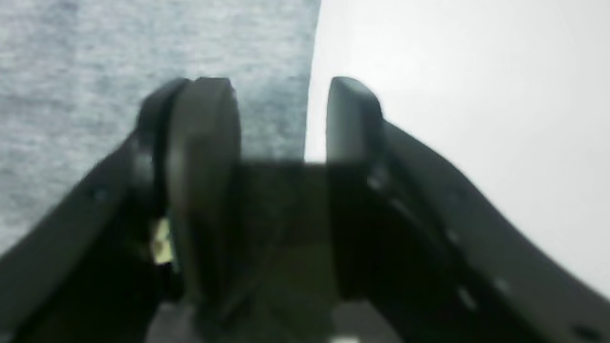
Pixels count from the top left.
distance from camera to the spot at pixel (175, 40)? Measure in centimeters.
11.1 cm
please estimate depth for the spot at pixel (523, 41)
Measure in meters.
0.103 m
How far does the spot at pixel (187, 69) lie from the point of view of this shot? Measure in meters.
0.111 m
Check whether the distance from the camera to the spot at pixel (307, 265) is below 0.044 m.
No
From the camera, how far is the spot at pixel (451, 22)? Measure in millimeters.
106 mm
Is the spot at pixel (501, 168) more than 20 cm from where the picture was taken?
No
